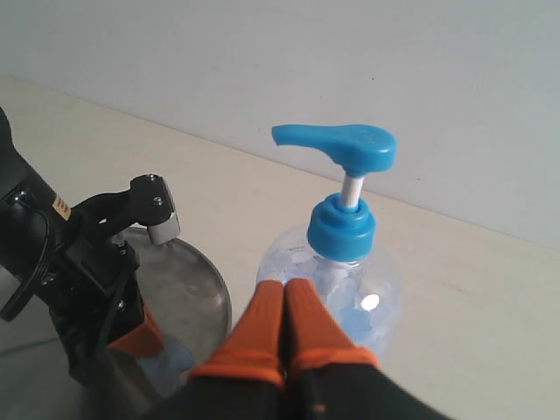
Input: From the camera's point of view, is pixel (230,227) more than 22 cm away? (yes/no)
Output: Yes.
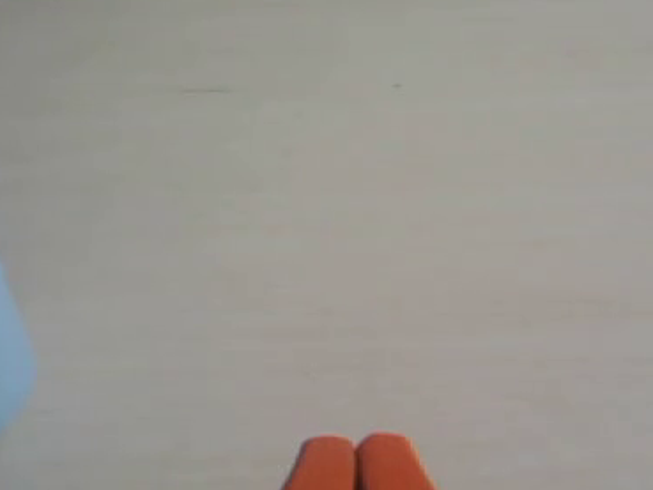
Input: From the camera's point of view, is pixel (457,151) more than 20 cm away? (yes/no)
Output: Yes.
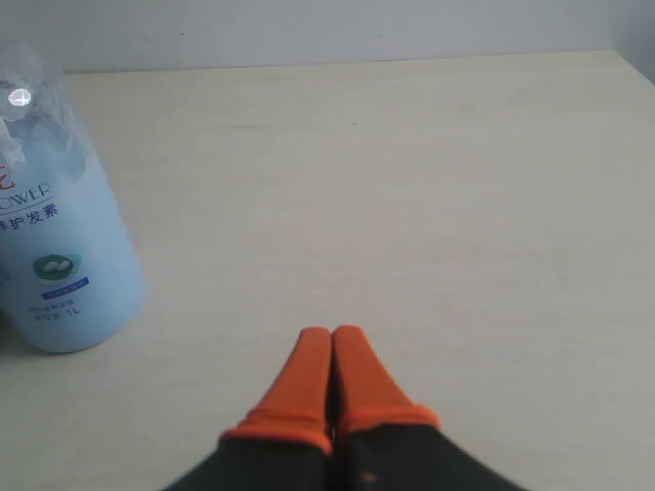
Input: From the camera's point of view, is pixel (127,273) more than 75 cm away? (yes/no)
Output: No.
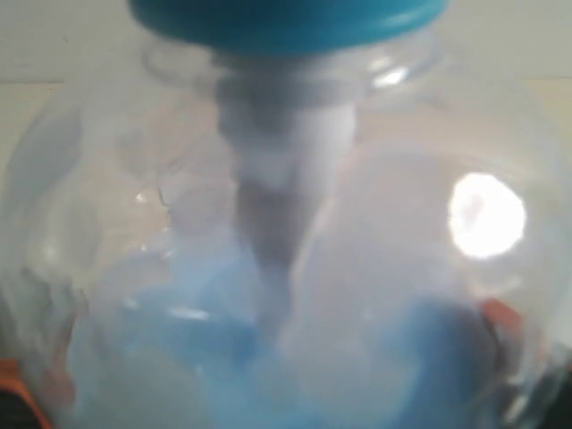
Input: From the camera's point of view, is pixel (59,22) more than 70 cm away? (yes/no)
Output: No.
